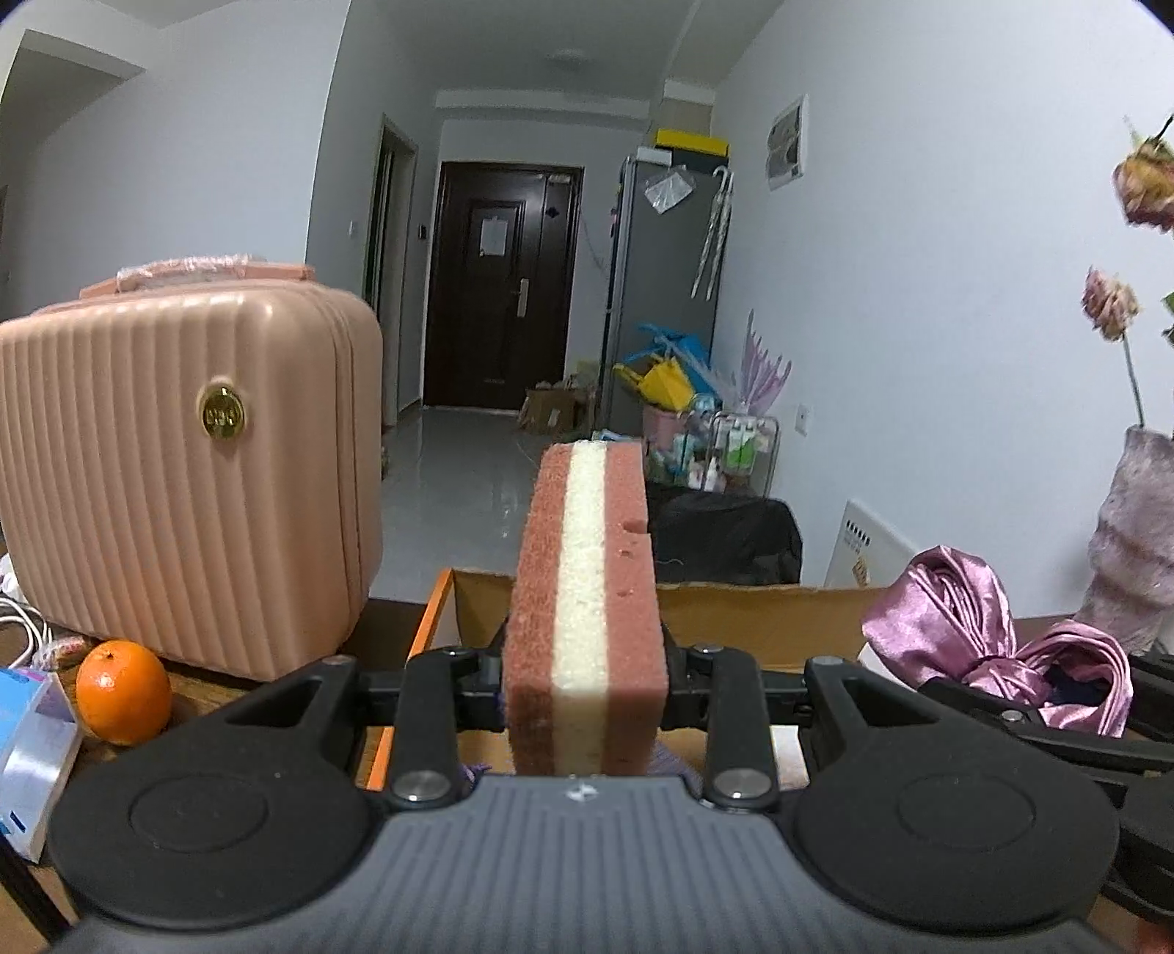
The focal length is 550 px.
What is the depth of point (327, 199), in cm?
219.4
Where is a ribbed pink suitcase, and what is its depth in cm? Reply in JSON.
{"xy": [189, 419], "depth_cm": 22.2}
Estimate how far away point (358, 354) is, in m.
0.297
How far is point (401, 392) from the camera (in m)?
4.047
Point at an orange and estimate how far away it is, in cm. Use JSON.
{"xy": [136, 677], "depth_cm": 21.3}
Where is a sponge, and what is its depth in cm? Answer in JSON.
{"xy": [585, 677], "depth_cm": 9.5}
